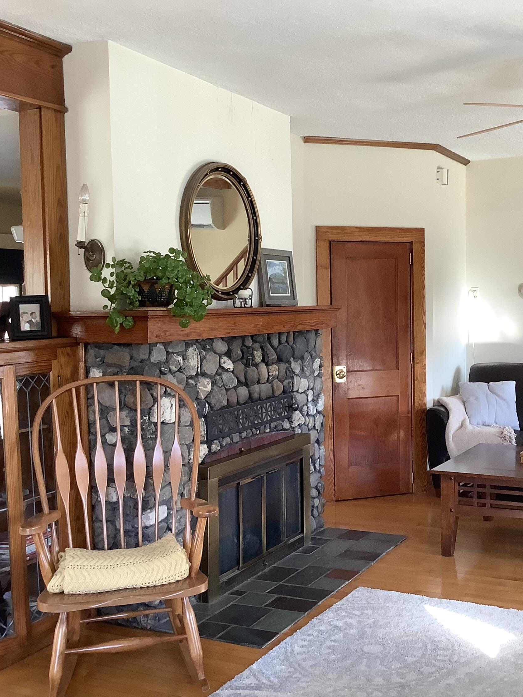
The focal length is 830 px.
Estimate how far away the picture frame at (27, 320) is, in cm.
360.0
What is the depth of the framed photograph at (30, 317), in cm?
360.0
